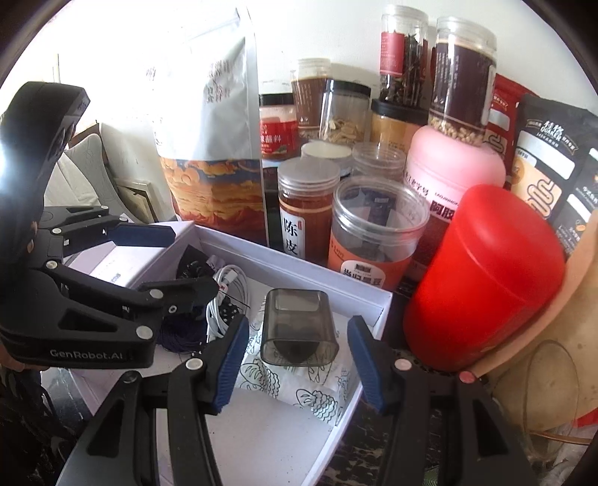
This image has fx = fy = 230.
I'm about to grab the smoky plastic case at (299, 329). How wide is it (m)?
0.044m

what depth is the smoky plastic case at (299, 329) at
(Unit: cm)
Estimated at 13.2cm.

